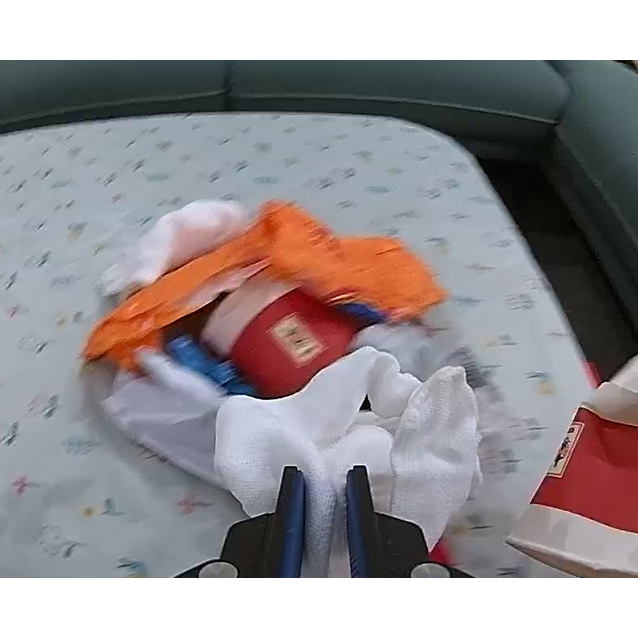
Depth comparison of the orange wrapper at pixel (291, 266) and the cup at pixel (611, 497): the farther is the orange wrapper.
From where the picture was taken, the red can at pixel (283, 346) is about 258 mm away.
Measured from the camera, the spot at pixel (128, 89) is 779 mm away.
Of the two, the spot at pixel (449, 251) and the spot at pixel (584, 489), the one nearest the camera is the spot at pixel (584, 489).
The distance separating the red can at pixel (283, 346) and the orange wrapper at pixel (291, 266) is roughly 43 mm.
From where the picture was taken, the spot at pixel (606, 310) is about 993 mm away.
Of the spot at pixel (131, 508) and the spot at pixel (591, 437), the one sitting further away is the spot at pixel (131, 508).
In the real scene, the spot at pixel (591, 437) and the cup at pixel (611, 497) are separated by 30 mm, point to point.
